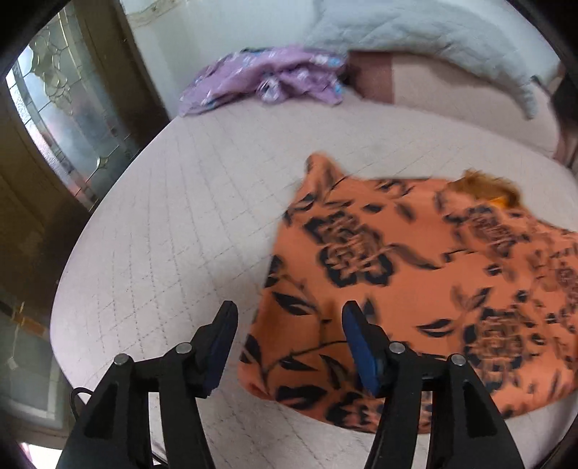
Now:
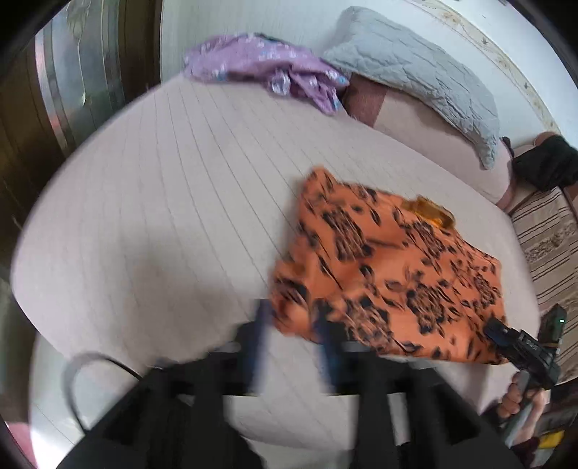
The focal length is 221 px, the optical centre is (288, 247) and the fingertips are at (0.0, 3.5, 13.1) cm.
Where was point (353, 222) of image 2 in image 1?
[364, 227]
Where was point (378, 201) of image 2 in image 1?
[408, 191]
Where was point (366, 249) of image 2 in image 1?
[386, 264]
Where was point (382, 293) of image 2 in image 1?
[417, 344]
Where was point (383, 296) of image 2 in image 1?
[418, 349]
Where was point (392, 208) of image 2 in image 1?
[430, 197]
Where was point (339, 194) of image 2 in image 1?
[343, 191]
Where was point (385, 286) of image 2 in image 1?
[422, 330]
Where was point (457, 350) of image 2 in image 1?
[537, 397]
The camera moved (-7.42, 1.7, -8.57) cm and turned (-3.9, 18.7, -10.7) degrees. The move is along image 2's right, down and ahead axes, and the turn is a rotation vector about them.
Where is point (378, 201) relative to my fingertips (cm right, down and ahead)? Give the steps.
In image 1: (408, 191)
Lens distortion: too large to triangulate
Estimated depth ≈ 31.5 cm
Right of the camera ≈ 13.8 cm
Down from the camera ≈ -7.0 cm
From the fingertips = (right, down, depth) − fingertips = (13.8, -7.0, 31.5) − (0.0, 3.5, 13.1) = (13.8, -10.5, 18.4) cm
Would closing now pinch that exact spot? no
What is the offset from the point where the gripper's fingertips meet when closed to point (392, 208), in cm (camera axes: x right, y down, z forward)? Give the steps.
In image 1: (430, 197)
Lens distortion: too large to triangulate
Estimated depth ≈ 31.4 cm
Right of the camera ≈ 16.2 cm
Down from the camera ≈ -6.1 cm
From the fingertips = (right, down, depth) − fingertips = (16.2, -6.1, 31.4) − (0.0, 3.5, 13.1) = (16.2, -9.6, 18.3) cm
Would closing now pinch that exact spot? no
